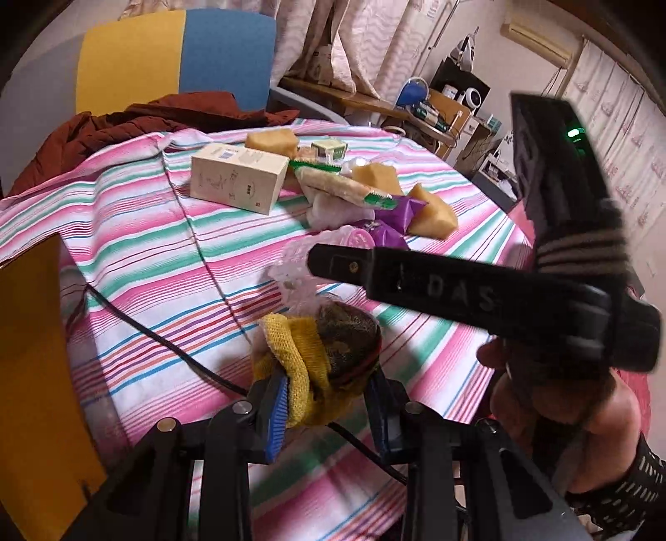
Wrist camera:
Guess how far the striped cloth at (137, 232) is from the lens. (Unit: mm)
188 mm

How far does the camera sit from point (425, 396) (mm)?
178 mm

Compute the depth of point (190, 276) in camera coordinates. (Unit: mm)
181 mm

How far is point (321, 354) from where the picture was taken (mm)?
97 mm

